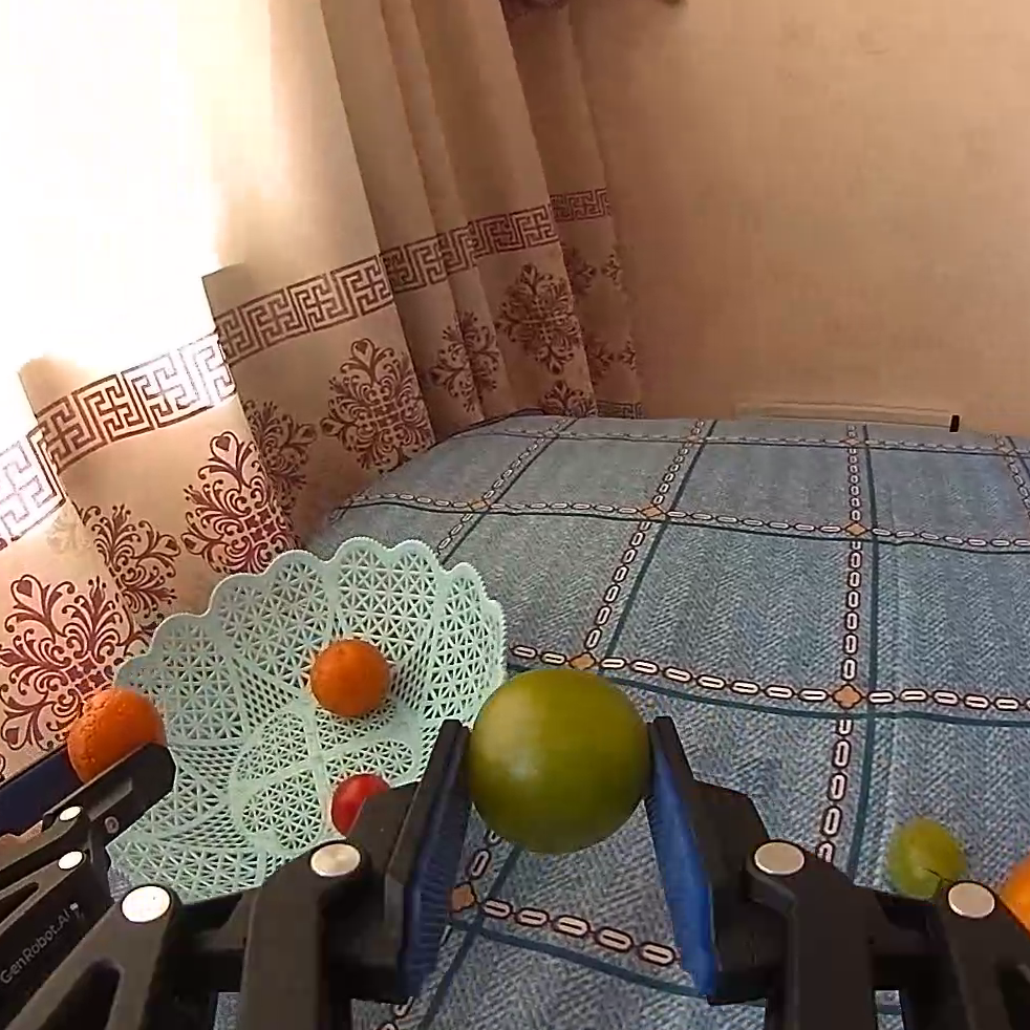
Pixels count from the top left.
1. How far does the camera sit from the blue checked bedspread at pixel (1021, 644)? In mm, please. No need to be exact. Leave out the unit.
253
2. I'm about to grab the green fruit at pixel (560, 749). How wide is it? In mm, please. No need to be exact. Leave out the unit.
31
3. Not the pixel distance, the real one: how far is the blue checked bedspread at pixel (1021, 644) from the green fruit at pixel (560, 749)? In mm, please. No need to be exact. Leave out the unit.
271
